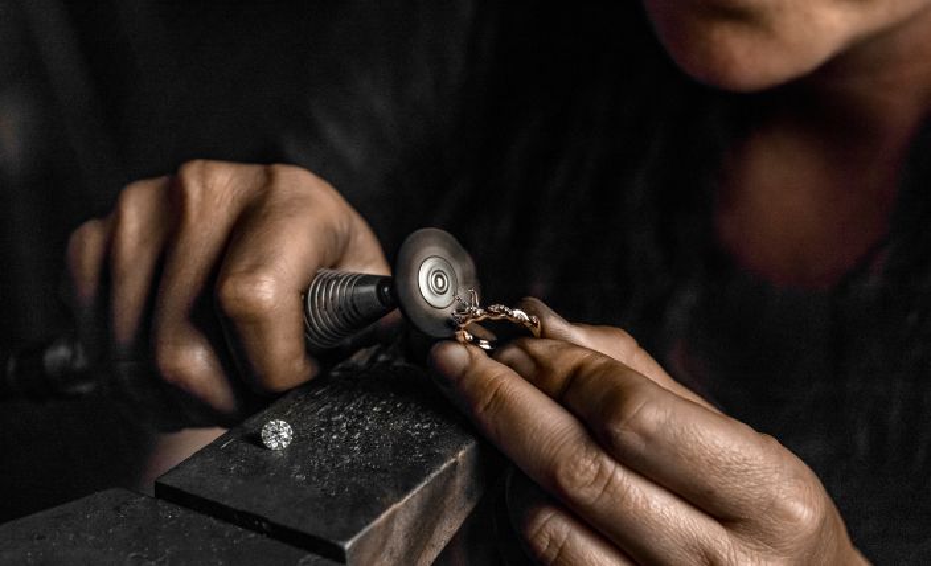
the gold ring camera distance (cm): 31.7
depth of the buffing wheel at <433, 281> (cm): 31.3
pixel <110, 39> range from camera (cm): 48.0
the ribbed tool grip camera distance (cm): 32.8
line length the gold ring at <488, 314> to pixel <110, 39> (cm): 22.7
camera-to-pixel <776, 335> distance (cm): 46.6
